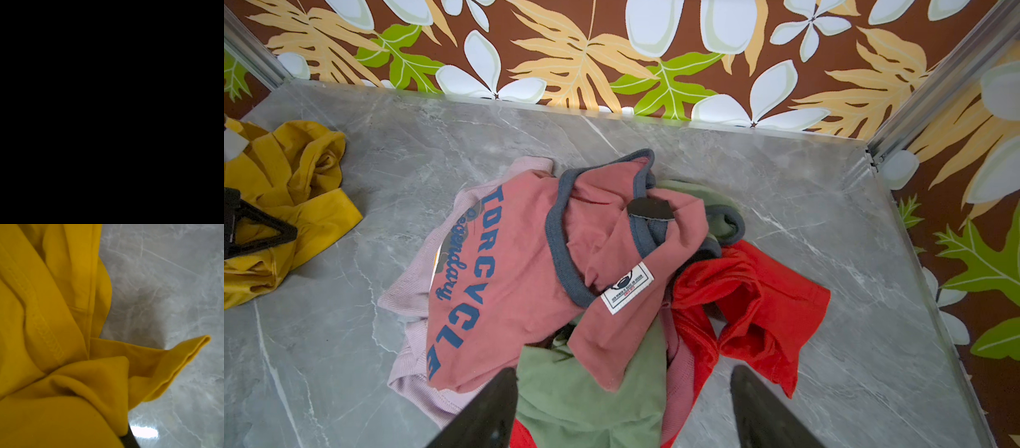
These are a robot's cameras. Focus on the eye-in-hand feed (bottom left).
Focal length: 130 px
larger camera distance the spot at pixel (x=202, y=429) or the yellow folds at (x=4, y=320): the spot at pixel (x=202, y=429)
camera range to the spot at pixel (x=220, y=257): 135 mm
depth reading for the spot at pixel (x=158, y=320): 126 mm
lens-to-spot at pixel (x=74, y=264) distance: 89 mm
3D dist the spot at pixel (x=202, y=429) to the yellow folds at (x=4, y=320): 207 mm
